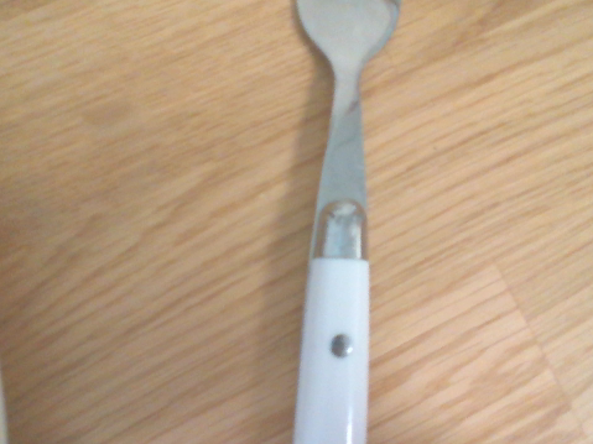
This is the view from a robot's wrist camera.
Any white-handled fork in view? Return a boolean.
True
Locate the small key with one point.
Not in frame.
